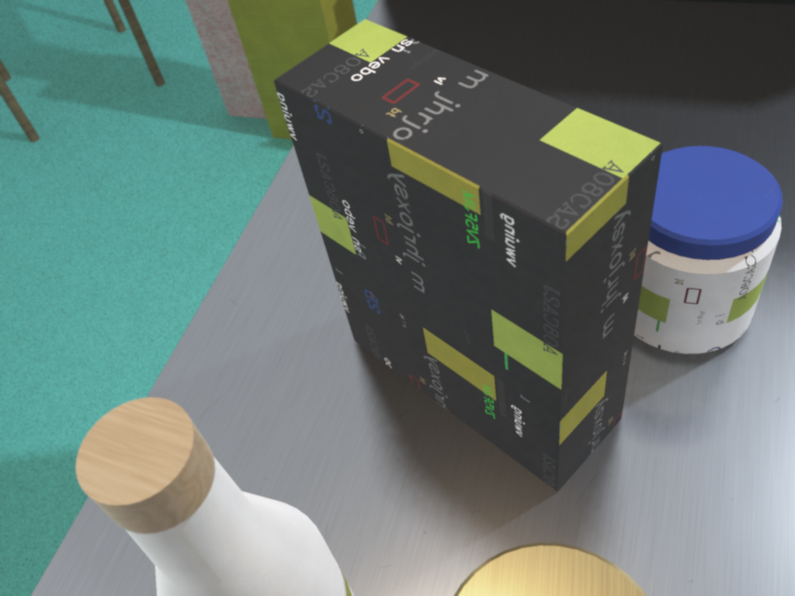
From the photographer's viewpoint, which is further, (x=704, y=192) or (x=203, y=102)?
(x=203, y=102)

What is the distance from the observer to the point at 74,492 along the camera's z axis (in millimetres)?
1423

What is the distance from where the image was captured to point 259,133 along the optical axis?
2.036 m

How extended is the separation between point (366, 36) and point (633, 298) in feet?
0.561

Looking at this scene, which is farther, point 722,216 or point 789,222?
point 789,222

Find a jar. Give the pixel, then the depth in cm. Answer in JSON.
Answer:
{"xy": [706, 249], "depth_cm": 38.8}

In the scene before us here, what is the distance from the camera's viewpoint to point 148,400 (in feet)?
0.665

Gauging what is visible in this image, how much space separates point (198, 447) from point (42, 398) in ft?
5.054

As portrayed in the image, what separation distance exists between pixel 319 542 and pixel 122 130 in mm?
2074

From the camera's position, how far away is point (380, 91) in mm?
330

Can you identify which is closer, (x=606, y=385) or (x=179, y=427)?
(x=179, y=427)

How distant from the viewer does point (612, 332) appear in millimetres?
350

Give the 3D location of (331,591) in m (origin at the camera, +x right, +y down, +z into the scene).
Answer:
(-0.022, 0.099, 0.262)

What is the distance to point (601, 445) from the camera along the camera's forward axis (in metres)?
0.428

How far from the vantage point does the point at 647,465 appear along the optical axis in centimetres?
41.7

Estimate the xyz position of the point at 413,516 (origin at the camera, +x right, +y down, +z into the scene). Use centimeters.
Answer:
(0.9, 11.7, 41.7)

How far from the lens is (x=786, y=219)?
0.512 m

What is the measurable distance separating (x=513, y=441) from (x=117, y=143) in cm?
193.2
